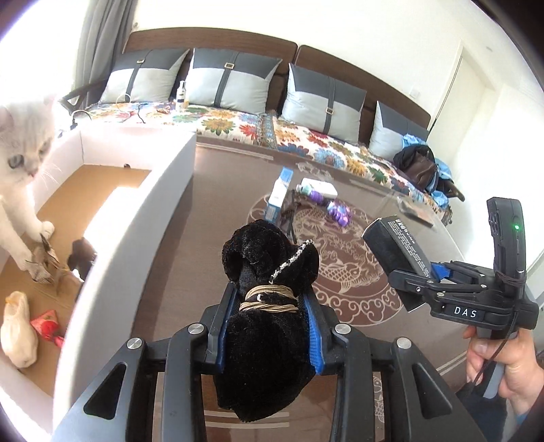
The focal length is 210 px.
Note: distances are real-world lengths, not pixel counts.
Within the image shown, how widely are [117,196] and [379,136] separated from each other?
1592 millimetres

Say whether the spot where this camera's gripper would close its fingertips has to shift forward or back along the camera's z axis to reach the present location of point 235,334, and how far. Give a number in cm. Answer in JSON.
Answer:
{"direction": "back", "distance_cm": 4.9}

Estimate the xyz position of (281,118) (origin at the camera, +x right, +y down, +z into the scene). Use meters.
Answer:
(0.096, -0.747, 1.176)

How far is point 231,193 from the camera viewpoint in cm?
40.1

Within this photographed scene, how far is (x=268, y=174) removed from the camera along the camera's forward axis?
0.489 m

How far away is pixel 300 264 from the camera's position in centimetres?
10.8

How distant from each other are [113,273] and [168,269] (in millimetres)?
117

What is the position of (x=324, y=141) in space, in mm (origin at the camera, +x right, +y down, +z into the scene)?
(334, -543, 1089)

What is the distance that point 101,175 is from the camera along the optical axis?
1.079 feet

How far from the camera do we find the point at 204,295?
24.9cm

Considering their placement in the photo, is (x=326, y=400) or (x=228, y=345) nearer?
(x=228, y=345)

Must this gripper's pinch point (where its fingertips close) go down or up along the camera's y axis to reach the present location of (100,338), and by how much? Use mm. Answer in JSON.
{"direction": "down", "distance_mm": 47}

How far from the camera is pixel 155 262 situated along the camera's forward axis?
0.843 feet

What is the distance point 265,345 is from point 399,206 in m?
0.712

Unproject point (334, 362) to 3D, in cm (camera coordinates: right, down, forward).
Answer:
(2.4, 4.5, 6.2)

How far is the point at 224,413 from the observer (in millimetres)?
157

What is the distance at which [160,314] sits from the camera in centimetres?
21.4

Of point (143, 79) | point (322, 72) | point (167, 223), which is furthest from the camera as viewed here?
point (322, 72)

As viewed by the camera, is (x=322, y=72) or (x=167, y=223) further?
(x=322, y=72)

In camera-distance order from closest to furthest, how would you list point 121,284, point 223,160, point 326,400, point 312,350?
point 312,350, point 121,284, point 326,400, point 223,160

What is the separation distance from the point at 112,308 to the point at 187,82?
4.442 feet

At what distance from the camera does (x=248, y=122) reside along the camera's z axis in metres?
0.955

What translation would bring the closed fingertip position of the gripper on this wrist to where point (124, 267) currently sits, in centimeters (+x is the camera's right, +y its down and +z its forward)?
(-13.4, -0.5, 3.3)

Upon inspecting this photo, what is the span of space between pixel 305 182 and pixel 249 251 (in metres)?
0.406

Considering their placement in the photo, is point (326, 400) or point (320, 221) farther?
point (320, 221)

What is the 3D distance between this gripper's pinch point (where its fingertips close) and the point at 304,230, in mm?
268

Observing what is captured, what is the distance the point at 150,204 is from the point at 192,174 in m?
0.222
